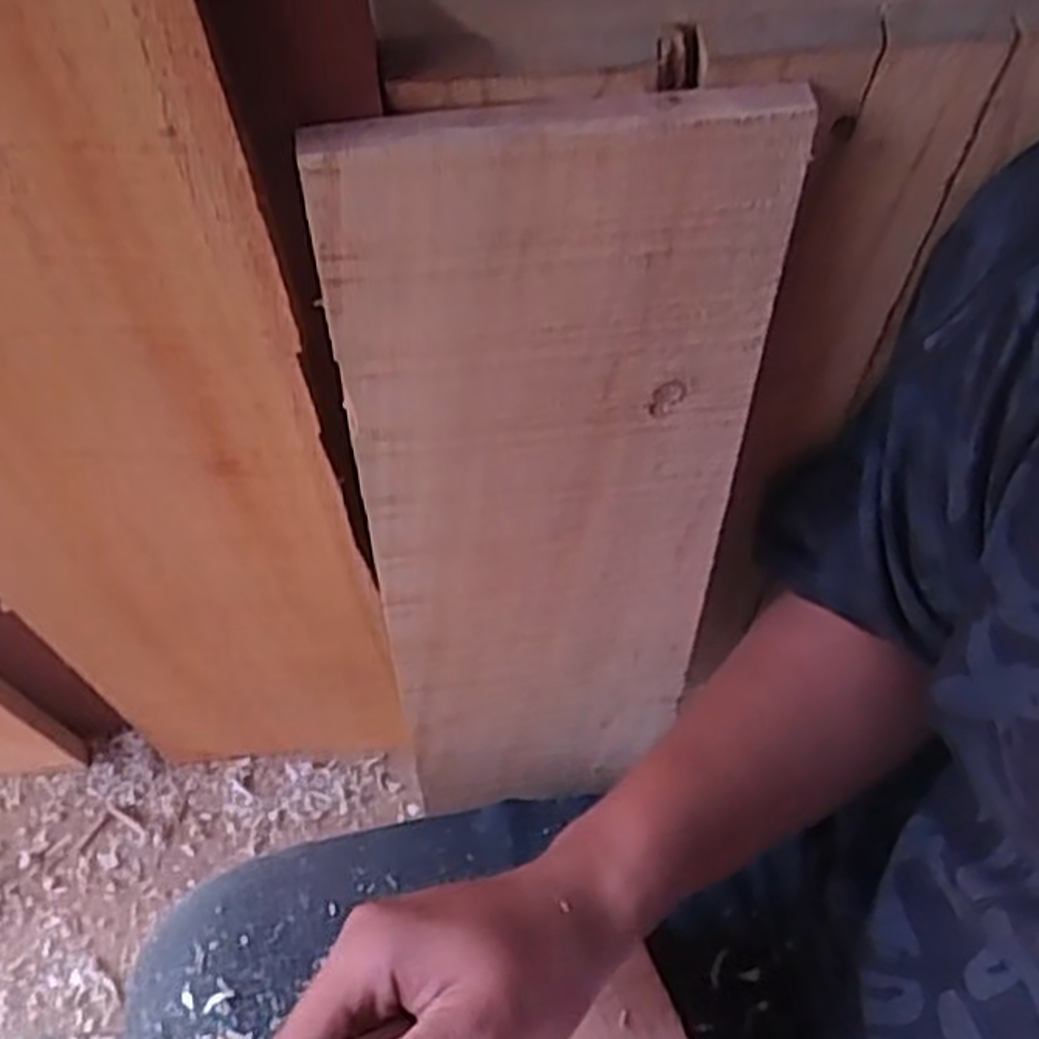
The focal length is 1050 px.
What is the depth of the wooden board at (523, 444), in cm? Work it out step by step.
Edges: (545, 105), (545, 795)
Physical size ~ 27.3 cm
Size in pixels = 795 - 105 = 690 px
Depth = focal length * physical size / size in pixels = 1050 * 27.3 / 690 = 41.5 cm
